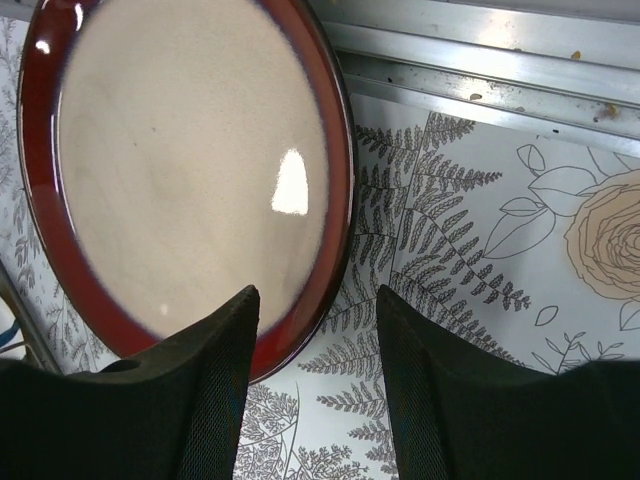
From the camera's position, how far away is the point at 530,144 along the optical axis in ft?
0.405

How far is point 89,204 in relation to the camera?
0.217 m

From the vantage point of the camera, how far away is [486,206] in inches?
5.24

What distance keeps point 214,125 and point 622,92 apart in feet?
0.483

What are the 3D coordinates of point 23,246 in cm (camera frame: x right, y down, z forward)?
(-21.5, 0.2, 28.1)

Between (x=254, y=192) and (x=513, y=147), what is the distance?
9.8cm

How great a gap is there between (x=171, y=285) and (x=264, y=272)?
0.197 feet

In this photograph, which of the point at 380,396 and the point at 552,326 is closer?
the point at 552,326

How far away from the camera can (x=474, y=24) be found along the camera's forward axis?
138 mm

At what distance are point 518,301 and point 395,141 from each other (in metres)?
0.071

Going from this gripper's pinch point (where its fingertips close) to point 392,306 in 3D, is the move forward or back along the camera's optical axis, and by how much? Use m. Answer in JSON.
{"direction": "back", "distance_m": 0.030}

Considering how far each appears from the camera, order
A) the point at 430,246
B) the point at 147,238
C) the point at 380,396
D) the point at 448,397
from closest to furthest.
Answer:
the point at 448,397 < the point at 430,246 < the point at 380,396 < the point at 147,238

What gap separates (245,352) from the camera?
120 millimetres

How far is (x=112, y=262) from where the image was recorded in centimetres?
21.7

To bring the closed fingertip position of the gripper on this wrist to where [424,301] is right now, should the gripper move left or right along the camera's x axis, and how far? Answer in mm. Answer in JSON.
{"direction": "right", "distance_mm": 41}

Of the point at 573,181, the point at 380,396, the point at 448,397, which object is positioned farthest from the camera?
the point at 380,396

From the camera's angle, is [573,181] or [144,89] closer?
[573,181]

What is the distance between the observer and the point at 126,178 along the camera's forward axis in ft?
0.656

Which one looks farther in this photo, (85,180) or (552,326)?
(85,180)

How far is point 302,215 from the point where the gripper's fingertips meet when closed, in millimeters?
32

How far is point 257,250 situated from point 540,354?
0.377 feet

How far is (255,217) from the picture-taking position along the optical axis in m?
0.167

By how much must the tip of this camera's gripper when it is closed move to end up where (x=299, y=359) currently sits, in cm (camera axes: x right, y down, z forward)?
(-0.8, 3.5, 3.5)

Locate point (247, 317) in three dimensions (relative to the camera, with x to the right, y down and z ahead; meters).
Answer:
(-0.023, 0.023, 0.124)

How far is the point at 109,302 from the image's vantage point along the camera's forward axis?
22.3 cm

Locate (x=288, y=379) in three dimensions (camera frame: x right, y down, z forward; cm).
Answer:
(-1.5, 6.5, 18.9)

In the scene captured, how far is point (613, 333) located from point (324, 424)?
0.124 meters
